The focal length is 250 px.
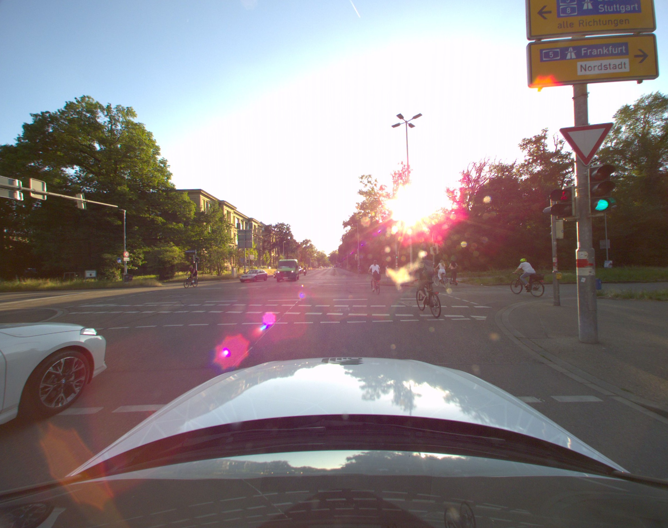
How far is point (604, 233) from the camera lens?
31064 millimetres

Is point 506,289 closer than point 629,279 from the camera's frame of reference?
Yes

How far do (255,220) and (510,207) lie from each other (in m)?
66.2

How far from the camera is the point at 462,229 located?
141 ft

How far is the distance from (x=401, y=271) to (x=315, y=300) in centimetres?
2896

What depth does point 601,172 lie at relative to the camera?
4415 millimetres

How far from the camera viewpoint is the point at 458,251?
3511cm

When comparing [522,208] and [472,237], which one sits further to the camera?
[472,237]

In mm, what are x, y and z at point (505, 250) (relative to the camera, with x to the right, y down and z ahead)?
(23399, -1616, 35070)

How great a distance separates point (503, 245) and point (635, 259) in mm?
17240

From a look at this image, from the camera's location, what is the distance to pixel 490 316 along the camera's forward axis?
23.4ft

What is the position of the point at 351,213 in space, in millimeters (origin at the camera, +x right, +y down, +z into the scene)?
(2487, -9611, 49420)

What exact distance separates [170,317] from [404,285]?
13320mm

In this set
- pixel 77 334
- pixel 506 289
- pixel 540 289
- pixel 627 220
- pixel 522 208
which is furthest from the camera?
pixel 627 220

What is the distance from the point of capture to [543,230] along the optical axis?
3185 centimetres

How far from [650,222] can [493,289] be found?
3406 cm

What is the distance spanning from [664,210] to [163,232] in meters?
72.0

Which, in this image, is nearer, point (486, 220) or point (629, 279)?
point (629, 279)

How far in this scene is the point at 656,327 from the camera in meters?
5.33

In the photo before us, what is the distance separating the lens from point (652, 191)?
32.5m

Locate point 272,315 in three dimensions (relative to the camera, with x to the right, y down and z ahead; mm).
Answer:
(-2093, 1651, 7856)

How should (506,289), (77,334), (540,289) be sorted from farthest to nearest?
(506,289) → (540,289) → (77,334)

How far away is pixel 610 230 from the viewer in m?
30.7
